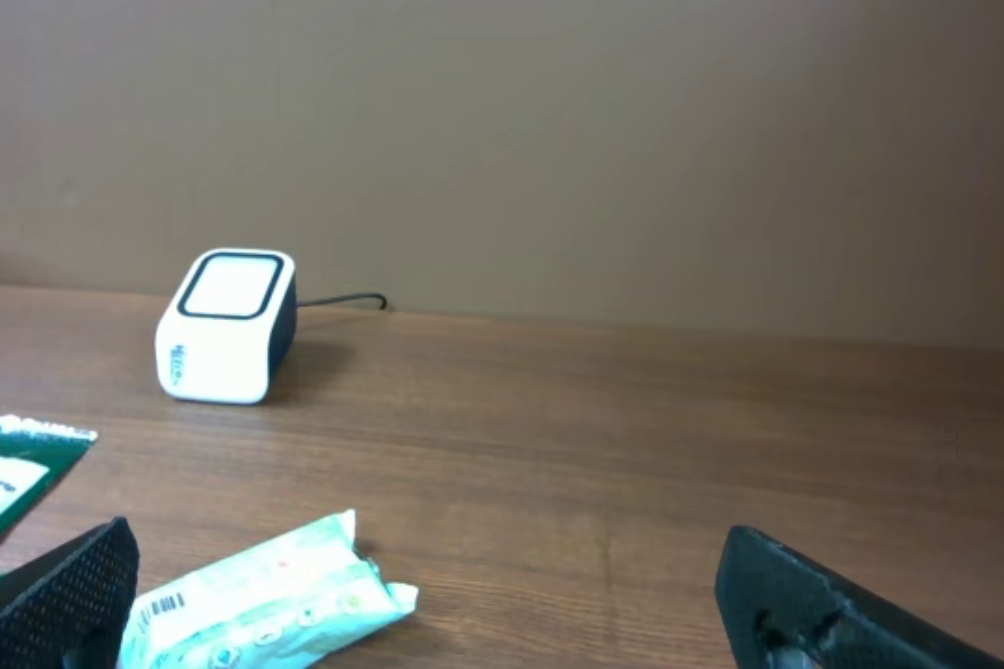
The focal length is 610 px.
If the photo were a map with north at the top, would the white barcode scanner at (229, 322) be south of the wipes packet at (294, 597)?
No.

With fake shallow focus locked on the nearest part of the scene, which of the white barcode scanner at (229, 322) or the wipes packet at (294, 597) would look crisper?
The wipes packet.

